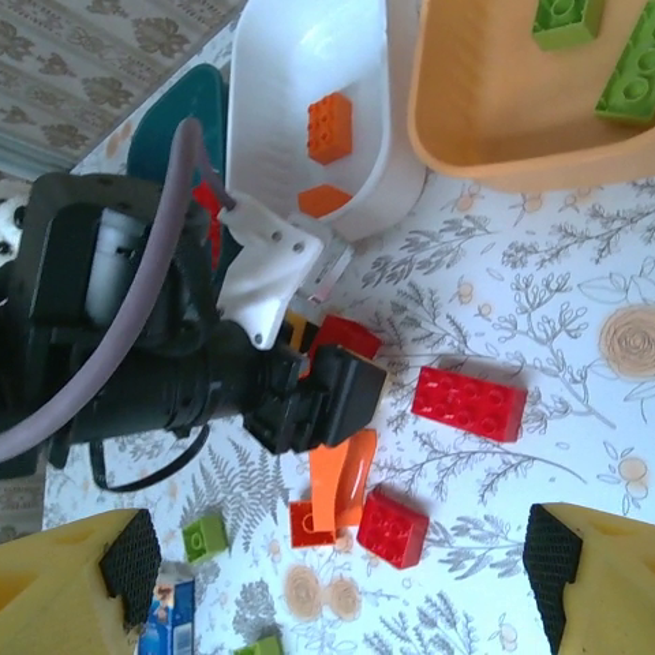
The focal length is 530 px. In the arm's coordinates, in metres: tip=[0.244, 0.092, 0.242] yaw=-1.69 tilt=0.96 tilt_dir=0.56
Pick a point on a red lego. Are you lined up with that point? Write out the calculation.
Red lego: pixel (482, 408)
Going straight down, the gripper lands at: (653, 484)
Offset right in the picture ~ -0.078 m
Offset up in the picture ~ 0.042 m
Picture right, in the arm's axes = (cos(yaw), sin(yaw)) = (cos(-1.69), sin(-1.69)) = (-0.119, -0.993)
Picture up, in the arm's axes = (-sin(yaw), cos(yaw)) = (0.993, -0.119)
Move = offset right * picture right + offset up * picture up = -0.078 * (-0.119, -0.993) + 0.042 * (0.993, -0.119) = (0.051, 0.072) m
Target = tip + move = (0.244, 0.092) + (0.051, 0.072) = (0.295, 0.164) m
Distance to move = sqrt(0.051**2 + 0.072**2) = 0.088 m
Lined up (within 0.02 m)? 0.088 >= 0.02, so no
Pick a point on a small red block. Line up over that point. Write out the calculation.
Small red block: pixel (306, 538)
Going straight down, the gripper lands at: (653, 484)
Offset right in the picture ~ -0.218 m
Offset up in the picture ~ -0.037 m
Picture right, in the arm's axes = (cos(yaw), sin(yaw)) = (cos(-1.69), sin(-1.69)) = (-0.119, -0.993)
Picture up, in the arm's axes = (-sin(yaw), cos(yaw)) = (0.993, -0.119)
Move = offset right * picture right + offset up * picture up = -0.218 * (-0.119, -0.993) + (-0.037) * (0.993, -0.119) = (-0.011, 0.221) m
Target = tip + move = (0.244, 0.092) + (-0.011, 0.221) = (0.233, 0.313) m
Distance to move = sqrt((-0.011)**2 + 0.221**2) = 0.221 m
Lined up before moving (within 0.02 m)? 0.221 >= 0.02, so no
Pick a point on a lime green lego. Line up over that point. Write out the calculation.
Lime green lego: pixel (651, 64)
Going straight down, the gripper lands at: (653, 484)
Offset right in the picture ~ 0.035 m
Offset up in the picture ~ 0.215 m
Picture right, in the arm's axes = (cos(yaw), sin(yaw)) = (cos(-1.69), sin(-1.69)) = (-0.119, -0.993)
Picture up, in the arm's axes = (-sin(yaw), cos(yaw)) = (0.993, -0.119)
Move = offset right * picture right + offset up * picture up = 0.035 * (-0.119, -0.993) + 0.215 * (0.993, -0.119) = (0.209, -0.060) m
Target = tip + move = (0.244, 0.092) + (0.209, -0.060) = (0.453, 0.032) m
Distance to move = sqrt(0.209**2 + (-0.060)**2) = 0.217 m
Lined up before moving (within 0.02 m)? 0.217 >= 0.02, so no
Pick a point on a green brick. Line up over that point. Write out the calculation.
Green brick: pixel (205, 539)
Going straight down, the gripper lands at: (653, 484)
Offset right in the picture ~ -0.338 m
Offset up in the picture ~ -0.047 m
Picture right, in the arm's axes = (cos(yaw), sin(yaw)) = (cos(-1.69), sin(-1.69)) = (-0.119, -0.993)
Picture up, in the arm's axes = (-sin(yaw), cos(yaw)) = (0.993, -0.119)
Move = offset right * picture right + offset up * picture up = -0.338 * (-0.119, -0.993) + (-0.047) * (0.993, -0.119) = (-0.006, 0.341) m
Target = tip + move = (0.244, 0.092) + (-0.006, 0.341) = (0.238, 0.433) m
Distance to move = sqrt((-0.006)**2 + 0.341**2) = 0.341 m
Lined up before moving (within 0.02 m)? 0.341 >= 0.02, so no
